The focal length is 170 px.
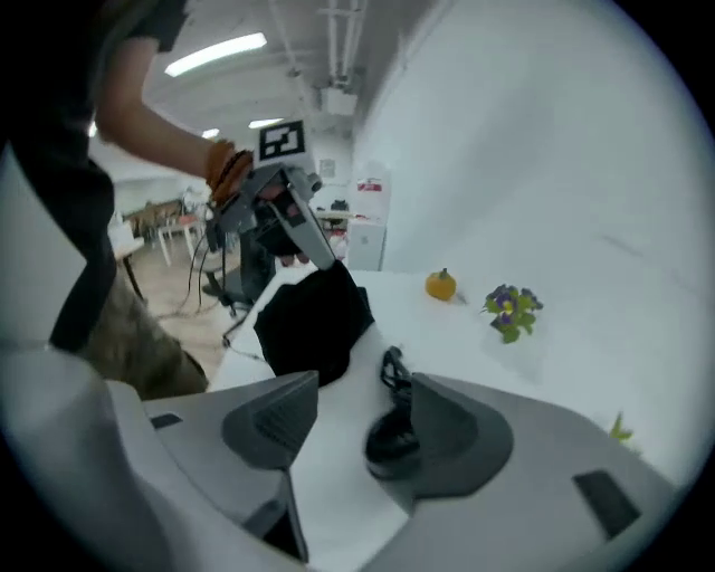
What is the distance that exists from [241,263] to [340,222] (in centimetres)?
400.2

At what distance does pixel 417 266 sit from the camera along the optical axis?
835mm

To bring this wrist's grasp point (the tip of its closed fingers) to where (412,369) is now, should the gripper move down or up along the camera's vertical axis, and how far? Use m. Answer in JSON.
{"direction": "down", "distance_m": 0.090}

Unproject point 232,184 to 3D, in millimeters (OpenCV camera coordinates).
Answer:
(-163, -134, 164)

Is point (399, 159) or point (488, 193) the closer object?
point (488, 193)

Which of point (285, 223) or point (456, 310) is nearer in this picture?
point (285, 223)

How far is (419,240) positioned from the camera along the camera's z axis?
81.1 cm

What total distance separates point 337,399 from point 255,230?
0.270 meters

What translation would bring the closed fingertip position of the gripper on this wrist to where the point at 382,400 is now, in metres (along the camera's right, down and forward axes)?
(0.040, 0.112, 0.116)

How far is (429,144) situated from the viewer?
64.2cm

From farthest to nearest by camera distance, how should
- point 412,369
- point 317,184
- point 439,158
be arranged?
point 439,158
point 412,369
point 317,184

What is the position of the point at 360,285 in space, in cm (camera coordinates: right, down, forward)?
(0.1, -1.3, 52.6)

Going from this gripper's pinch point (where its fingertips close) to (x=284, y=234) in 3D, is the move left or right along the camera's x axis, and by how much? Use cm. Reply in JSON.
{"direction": "left", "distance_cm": 9.9}

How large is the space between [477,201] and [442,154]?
0.329 meters

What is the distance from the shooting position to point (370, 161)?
1173mm

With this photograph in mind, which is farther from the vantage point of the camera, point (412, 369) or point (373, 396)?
point (412, 369)

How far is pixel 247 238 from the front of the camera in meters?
0.782

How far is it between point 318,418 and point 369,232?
1.310 metres

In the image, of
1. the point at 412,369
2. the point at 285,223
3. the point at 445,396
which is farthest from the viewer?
the point at 412,369

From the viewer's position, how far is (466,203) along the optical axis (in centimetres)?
47.5

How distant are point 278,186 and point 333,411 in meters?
0.294

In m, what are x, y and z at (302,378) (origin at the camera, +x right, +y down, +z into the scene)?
(-0.032, 0.049, 0.084)

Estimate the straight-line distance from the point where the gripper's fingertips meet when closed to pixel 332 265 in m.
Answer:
0.136

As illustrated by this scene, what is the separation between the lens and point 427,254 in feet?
2.415

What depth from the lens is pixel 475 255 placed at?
0.456 m

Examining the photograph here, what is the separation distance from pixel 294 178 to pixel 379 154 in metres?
1.978

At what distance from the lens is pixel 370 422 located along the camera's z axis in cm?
19.2
